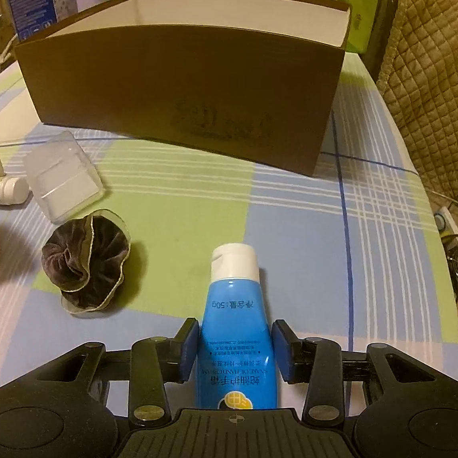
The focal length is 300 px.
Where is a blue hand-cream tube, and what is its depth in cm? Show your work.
Position in the image: (237, 319)
Edge pixels: (201, 326), (269, 326)
Span in pixels = 269 − 201 = 68 px
Actual span ≈ 3.2 cm
Distance = focal length × actual span ÷ span in pixels = 300 × 3.2 ÷ 68 = 14.1 cm
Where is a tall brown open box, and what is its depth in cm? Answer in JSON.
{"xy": [177, 95], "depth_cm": 21.5}
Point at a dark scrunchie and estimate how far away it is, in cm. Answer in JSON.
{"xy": [85, 259], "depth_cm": 15.1}
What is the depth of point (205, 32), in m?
0.160
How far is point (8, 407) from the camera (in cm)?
4.6
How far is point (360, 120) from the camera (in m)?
0.298
